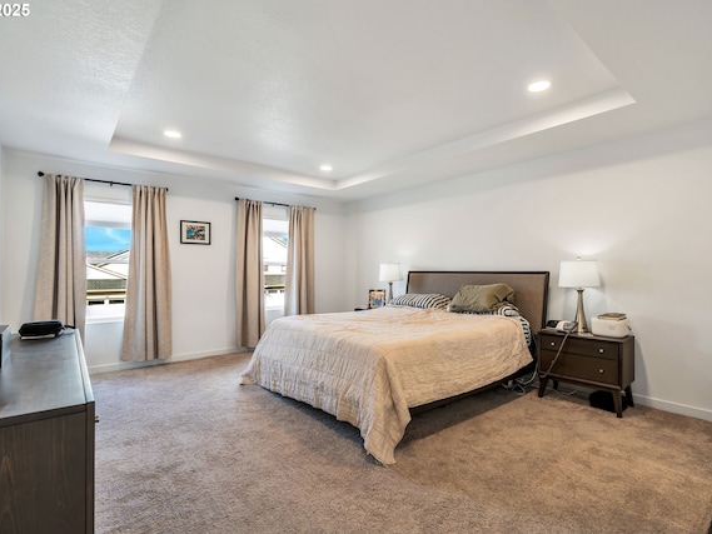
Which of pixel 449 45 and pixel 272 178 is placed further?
pixel 272 178

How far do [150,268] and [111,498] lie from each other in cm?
322

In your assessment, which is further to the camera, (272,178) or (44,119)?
(272,178)

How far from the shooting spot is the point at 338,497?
2.02 m

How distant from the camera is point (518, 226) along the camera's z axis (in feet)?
13.9

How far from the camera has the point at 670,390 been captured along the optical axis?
3112mm

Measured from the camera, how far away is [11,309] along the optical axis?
4.15 metres

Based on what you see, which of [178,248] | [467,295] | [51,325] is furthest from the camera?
[178,248]

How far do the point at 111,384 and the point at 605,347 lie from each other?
4.70 metres

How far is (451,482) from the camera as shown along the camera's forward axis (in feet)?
6.98

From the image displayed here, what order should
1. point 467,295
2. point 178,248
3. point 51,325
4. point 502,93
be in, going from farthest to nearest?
point 178,248
point 467,295
point 502,93
point 51,325

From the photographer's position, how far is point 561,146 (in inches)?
144

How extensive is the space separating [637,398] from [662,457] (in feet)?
3.57

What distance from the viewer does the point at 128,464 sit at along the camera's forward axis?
2.42m

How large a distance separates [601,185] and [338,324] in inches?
110

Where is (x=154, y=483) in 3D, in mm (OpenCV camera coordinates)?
(-1116, 1204, 2200)

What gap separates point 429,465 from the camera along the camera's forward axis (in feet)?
7.57

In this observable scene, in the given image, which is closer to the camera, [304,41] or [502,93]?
[304,41]

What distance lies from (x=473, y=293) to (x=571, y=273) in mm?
1023

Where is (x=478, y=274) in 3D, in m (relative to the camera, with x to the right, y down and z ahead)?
(1.47, 0.09, 4.54)

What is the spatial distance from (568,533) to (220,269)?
4.85m

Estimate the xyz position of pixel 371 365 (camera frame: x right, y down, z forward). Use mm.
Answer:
(106, 665, 2596)

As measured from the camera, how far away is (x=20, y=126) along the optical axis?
3.44m
